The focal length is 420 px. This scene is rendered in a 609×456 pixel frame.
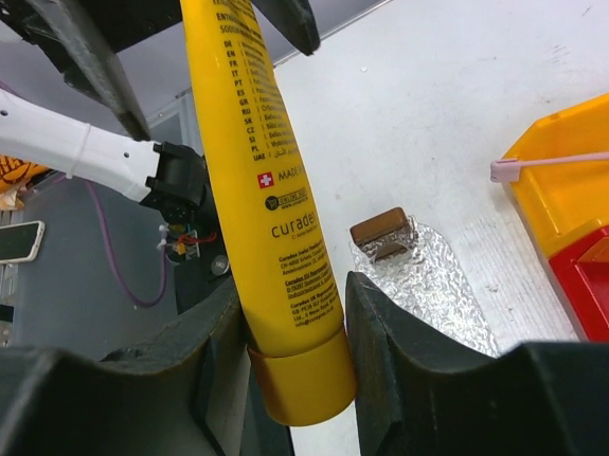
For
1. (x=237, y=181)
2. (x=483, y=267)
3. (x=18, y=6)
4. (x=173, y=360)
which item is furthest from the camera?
(x=483, y=267)

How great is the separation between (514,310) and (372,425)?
0.386 metres

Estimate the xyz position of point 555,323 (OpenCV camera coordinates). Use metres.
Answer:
(0.246, 0.093, 0.402)

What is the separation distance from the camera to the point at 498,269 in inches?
17.42

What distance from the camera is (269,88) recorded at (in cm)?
10.9

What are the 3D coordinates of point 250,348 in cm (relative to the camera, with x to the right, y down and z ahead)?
(-1.5, 3.3, 11.4)

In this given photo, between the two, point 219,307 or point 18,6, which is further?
point 18,6

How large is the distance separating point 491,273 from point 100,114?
736 millimetres

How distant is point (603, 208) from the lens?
0.417 meters

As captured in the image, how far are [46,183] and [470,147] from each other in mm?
839

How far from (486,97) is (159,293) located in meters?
0.537

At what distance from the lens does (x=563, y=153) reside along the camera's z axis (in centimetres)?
44.1

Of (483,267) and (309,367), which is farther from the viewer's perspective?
(483,267)

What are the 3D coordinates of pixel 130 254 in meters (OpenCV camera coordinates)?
(-0.291, 0.044, 0.698)

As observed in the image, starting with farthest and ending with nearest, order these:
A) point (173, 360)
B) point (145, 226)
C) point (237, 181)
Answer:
point (145, 226) → point (237, 181) → point (173, 360)

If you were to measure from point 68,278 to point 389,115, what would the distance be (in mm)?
617

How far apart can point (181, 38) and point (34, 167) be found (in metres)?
0.420

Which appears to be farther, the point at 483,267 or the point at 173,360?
the point at 483,267

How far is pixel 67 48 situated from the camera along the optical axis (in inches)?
4.77

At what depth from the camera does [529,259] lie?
43.3 cm

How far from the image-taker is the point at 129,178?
489 millimetres

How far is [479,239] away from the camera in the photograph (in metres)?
0.462

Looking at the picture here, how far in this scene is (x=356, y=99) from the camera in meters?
0.611
